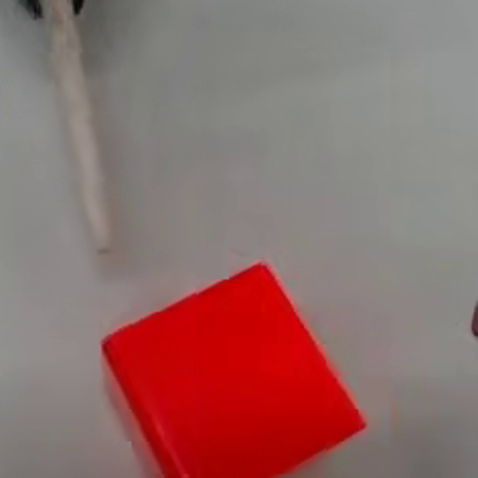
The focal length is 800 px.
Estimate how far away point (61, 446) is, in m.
0.125
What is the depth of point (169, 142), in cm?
15.5
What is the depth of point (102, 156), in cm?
15.3
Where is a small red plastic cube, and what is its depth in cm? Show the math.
Pixel: (233, 391)
Opposite edges: (187, 298), (276, 476)
Span in the image = sqrt((276 - 187)**2 + (476 - 298)**2) = 199 px
True span ~ 2.8 cm
Distance = focal length * true span / span in the image = 800 * 2.8 / 199 = 11.3 cm
